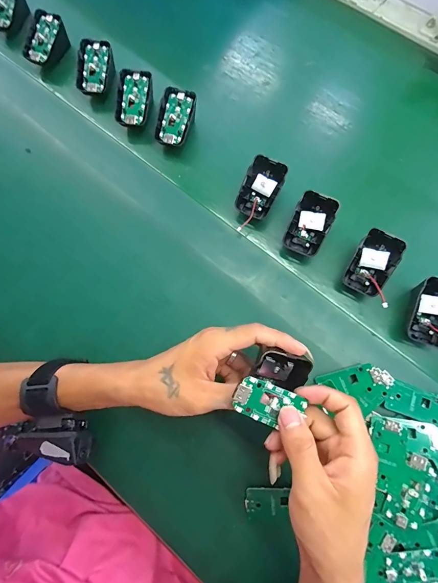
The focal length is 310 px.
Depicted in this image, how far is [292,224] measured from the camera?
1.194 feet

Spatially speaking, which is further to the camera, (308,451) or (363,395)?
(363,395)

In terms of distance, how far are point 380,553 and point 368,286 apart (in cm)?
25.4

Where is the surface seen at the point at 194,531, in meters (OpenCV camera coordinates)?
(-0.024, 0.243, 0.316)

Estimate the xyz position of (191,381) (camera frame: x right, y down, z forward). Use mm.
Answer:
(-22, 73, 256)

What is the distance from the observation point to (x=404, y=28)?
1.533 feet

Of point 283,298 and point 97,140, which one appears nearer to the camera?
point 283,298

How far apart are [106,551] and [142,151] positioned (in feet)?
1.58

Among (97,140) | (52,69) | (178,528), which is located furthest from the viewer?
(52,69)

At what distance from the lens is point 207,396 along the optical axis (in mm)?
253

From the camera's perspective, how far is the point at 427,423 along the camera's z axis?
0.998ft

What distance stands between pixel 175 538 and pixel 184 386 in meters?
0.19

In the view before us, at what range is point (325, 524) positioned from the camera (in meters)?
0.21

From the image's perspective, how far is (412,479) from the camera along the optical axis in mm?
290

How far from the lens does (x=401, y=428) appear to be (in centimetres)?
30.1

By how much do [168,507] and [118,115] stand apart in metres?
0.47

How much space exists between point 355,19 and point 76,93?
43.7 cm

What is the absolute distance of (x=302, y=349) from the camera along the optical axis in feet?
0.83

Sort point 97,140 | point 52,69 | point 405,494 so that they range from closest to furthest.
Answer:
1. point 405,494
2. point 97,140
3. point 52,69

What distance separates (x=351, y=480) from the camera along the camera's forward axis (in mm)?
218

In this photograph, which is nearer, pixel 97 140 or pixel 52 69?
pixel 97 140

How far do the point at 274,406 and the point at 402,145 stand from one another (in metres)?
0.46

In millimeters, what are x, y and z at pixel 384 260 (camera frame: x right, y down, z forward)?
(184, -34, 349)
